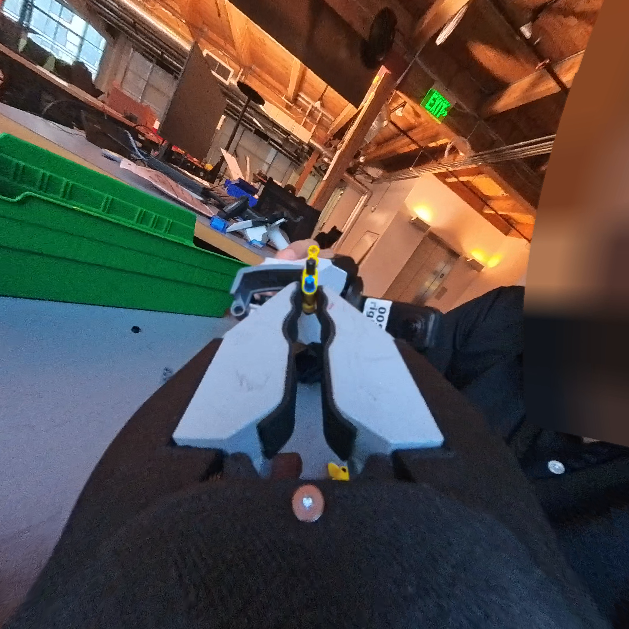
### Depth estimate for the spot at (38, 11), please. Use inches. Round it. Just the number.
172

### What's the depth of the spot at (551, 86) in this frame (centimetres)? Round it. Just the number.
266

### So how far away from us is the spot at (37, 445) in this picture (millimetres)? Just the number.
162

